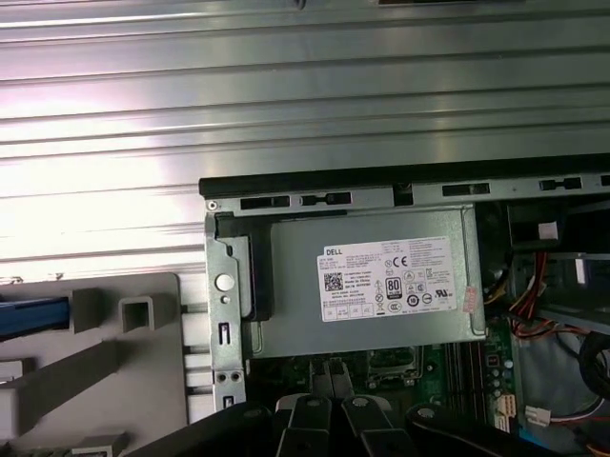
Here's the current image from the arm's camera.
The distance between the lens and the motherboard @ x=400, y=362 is 34.5cm.
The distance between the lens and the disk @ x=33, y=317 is 28.3cm.
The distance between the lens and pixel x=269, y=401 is 34.8cm.
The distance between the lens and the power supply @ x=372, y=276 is 21.5cm.
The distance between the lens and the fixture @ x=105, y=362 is 33.8cm.
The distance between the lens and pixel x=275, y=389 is 34.8cm.
